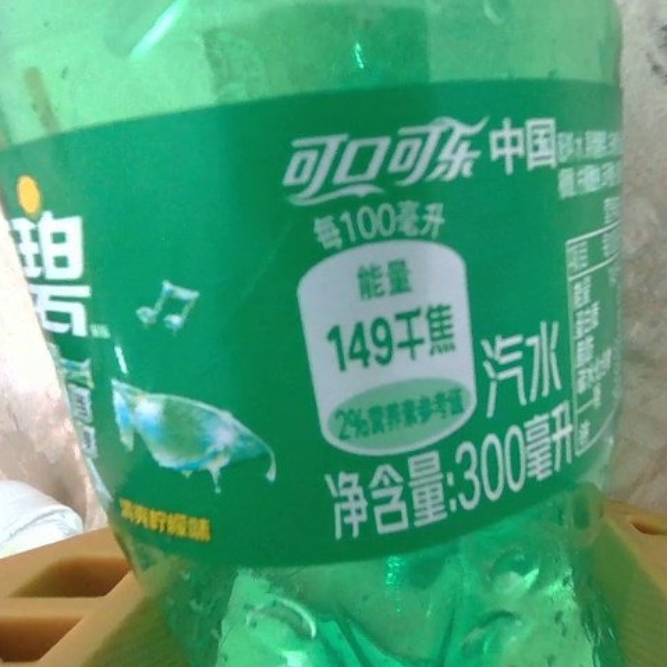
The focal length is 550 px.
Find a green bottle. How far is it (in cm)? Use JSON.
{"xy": [325, 277], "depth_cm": 4.8}
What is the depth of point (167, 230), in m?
0.046
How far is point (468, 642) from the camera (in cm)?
6.0
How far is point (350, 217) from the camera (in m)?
0.047
